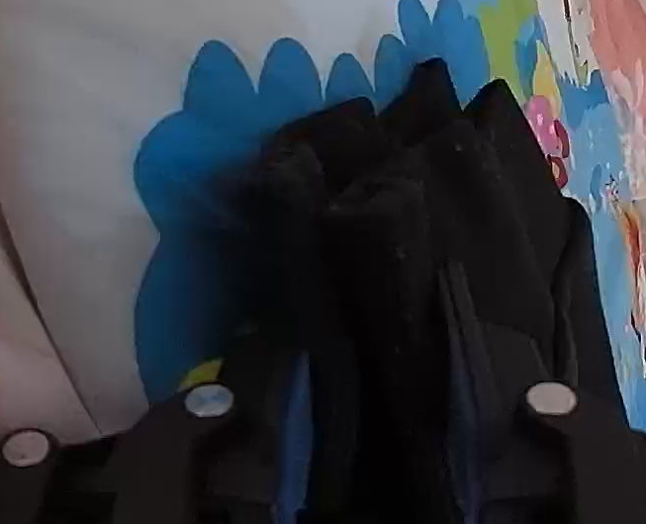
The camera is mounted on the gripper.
> Work out how far point column 426, row 506 is from point column 60, row 361.
[A] 118 millimetres [B] 29 millimetres [C] 74 millimetres [D] 46 millimetres
C
> Can you tell how far point column 287, row 312 is from the camera?
[A] 106 millimetres [B] 190 millimetres
A
> What's the z-distance of point column 249, row 489 from the camera?
[A] 19 millimetres [B] 38 millimetres [C] 156 millimetres [D] 77 millimetres
D
> Tell me by how much point column 231, row 80 is farther from the camera than point column 36, row 141.
[A] 60 millimetres [B] 31 millimetres [C] 113 millimetres [D] 17 millimetres
B
